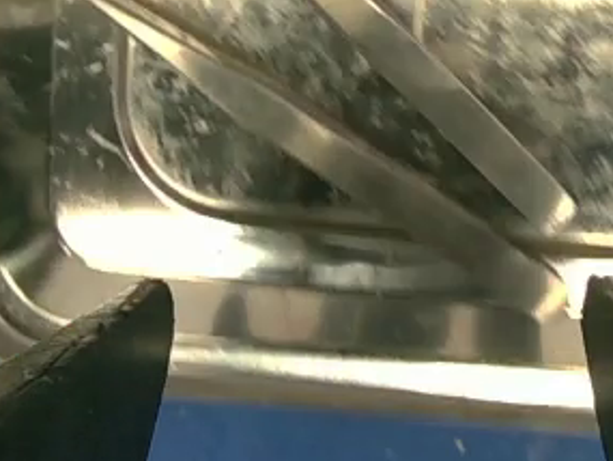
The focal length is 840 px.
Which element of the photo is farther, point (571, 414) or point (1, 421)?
point (571, 414)

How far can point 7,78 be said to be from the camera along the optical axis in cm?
18.1

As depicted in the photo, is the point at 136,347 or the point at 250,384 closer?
the point at 136,347

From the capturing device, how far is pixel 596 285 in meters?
0.14

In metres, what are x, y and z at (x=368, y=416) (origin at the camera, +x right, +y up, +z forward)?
(0.015, -0.041, 0.192)

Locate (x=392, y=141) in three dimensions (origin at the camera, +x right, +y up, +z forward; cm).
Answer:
(1.8, 1.9, 17.5)

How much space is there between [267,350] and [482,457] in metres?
0.06

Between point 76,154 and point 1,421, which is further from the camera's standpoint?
point 76,154

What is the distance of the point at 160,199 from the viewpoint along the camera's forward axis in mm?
184

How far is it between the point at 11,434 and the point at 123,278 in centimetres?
9.4

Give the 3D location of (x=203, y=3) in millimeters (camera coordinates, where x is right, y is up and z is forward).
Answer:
(-21, 46, 172)

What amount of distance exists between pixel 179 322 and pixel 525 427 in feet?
0.26

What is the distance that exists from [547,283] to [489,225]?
1.8 cm

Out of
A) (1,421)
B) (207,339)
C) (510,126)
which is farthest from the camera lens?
(207,339)

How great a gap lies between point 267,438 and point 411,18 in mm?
99

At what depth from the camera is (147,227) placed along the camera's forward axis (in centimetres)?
18.6

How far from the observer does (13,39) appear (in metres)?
0.18

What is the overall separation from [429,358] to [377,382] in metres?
0.01

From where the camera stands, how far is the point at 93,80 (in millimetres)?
179

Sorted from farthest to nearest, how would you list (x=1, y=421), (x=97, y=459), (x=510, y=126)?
(x=510, y=126), (x=97, y=459), (x=1, y=421)

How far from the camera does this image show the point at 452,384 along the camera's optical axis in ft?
0.61

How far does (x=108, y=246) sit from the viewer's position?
0.19 meters

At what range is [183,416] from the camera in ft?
0.65
